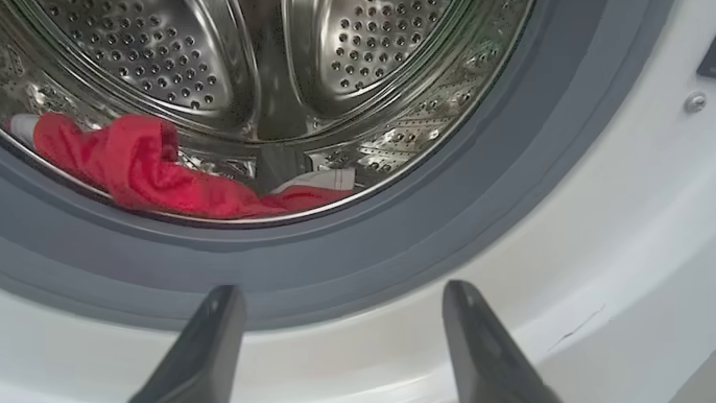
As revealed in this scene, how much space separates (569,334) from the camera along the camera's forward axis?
28.1cm

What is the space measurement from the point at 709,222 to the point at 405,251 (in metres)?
0.143

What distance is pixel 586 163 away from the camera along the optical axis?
0.762 feet

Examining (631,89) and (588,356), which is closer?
(631,89)

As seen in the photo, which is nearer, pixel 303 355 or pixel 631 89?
pixel 631 89

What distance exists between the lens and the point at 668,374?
31.9cm

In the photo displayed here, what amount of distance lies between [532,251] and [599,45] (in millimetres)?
108

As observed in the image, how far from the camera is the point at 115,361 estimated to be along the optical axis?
0.273m

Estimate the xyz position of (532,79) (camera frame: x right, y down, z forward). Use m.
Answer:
(0.077, -0.054, 0.229)

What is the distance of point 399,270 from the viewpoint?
0.257 meters

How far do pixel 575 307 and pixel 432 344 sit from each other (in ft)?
0.267

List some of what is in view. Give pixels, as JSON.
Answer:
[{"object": "shiny drum", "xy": [144, 8]}]

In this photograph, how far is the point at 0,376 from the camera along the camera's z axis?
0.261 meters

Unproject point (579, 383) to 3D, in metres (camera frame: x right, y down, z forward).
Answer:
(0.135, 0.112, 0.312)

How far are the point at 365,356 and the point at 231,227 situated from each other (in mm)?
111

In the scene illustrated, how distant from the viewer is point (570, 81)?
20.4 cm

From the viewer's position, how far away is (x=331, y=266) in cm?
26.7
